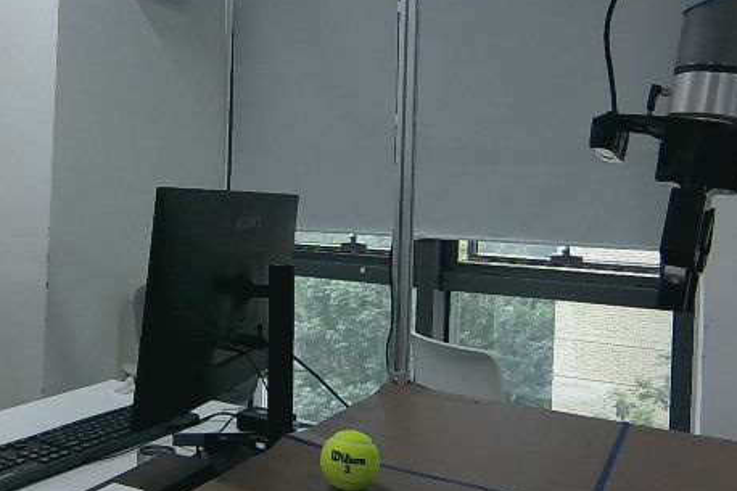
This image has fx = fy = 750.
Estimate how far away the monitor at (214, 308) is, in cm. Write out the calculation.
True size ≈ 31.2 cm
Edges: (212, 398), (217, 190)
Size in the image = √((217 - 212)² + (398 - 190)²) = 208 px
Distance = focal length × true size / size in the image = 750 × 31.2 / 208 = 112.5 cm
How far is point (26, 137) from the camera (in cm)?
229.3
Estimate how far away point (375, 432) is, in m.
1.081
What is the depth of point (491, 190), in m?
2.557
